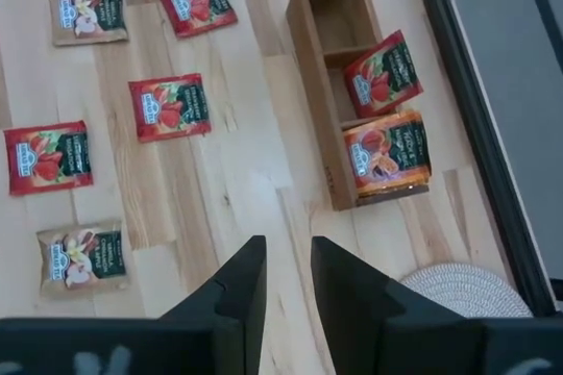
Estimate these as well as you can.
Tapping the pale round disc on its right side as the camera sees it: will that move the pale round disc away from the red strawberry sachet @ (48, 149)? no
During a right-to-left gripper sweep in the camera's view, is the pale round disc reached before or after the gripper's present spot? before
